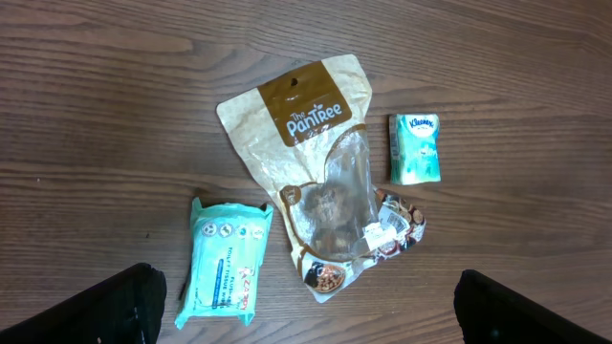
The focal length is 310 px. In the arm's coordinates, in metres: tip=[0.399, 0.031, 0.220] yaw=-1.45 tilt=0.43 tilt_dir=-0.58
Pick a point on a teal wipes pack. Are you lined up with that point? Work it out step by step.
Teal wipes pack: pixel (230, 225)
Spot straight below the gripper: (241, 177)
Gap right in the picture ~ -0.013 m
Gap up in the picture ~ -0.043 m
Picture right, in the arm's axes = (cos(yaw), sin(yaw)) = (cos(-1.45), sin(-1.45)) = (0.121, -0.993)
Picture up, in the arm's axes = (-sin(yaw), cos(yaw)) = (0.993, 0.121)
Move = gap right * picture right + gap up * picture up = -0.013 * (0.121, -0.993) + (-0.043) * (0.993, 0.121) = (-0.044, 0.008) m
Target = tip + move = (0.399, 0.031) + (-0.044, 0.008) = (0.355, 0.039) m
Length of the move = sqrt((-0.044)**2 + 0.008**2) = 0.045 m
Lined up (within 0.02 m)? 0.045 >= 0.02, so no
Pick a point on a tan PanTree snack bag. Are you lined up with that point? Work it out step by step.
Tan PanTree snack bag: pixel (294, 124)
Spot straight below the gripper: (241, 177)
Gap right in the picture ~ 0.045 m
Gap up in the picture ~ 0.052 m
Picture right, in the arm's axes = (cos(yaw), sin(yaw)) = (cos(-1.45), sin(-1.45)) = (0.121, -0.993)
Picture up, in the arm's axes = (-sin(yaw), cos(yaw)) = (0.993, 0.121)
Move = gap right * picture right + gap up * picture up = 0.045 * (0.121, -0.993) + 0.052 * (0.993, 0.121) = (0.057, -0.038) m
Target = tip + move = (0.399, 0.031) + (0.057, -0.038) = (0.456, -0.007) m
Length of the move = sqrt(0.057**2 + (-0.038)**2) = 0.069 m
Lined up (within 0.02 m)? 0.069 >= 0.02, so no
